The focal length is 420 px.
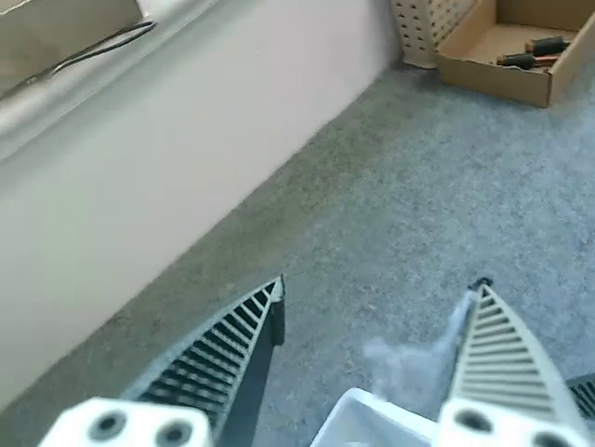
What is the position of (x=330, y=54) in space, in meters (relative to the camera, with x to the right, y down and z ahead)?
(0.051, -0.239, 0.605)

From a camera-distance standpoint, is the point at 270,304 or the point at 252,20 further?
the point at 252,20

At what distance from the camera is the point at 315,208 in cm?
52.6

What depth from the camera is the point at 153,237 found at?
1.779 feet

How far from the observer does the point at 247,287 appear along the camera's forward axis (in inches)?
19.22

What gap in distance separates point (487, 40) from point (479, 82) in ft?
0.42

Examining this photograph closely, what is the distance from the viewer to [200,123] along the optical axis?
51.5cm

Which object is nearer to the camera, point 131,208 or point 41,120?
point 41,120

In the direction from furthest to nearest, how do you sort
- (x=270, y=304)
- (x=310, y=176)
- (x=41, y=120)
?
1. (x=310, y=176)
2. (x=41, y=120)
3. (x=270, y=304)

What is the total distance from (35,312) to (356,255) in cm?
37.1

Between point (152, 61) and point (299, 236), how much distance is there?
0.25 metres

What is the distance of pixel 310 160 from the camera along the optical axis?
0.58 m

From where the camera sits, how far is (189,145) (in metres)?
0.52

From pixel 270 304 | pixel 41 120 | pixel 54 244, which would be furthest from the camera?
pixel 54 244

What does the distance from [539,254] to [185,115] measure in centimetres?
40.7

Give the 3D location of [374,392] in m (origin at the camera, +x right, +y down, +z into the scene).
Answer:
(0.071, 0.152, 0.376)

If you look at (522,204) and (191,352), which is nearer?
(191,352)

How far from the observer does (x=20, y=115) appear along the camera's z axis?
369 millimetres

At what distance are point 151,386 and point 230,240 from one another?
45.8 centimetres

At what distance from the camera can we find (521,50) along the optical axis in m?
0.59

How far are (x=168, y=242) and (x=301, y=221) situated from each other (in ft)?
0.60

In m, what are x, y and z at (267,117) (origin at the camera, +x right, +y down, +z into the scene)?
(-0.038, -0.141, 0.576)

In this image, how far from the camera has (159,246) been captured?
55.3 cm
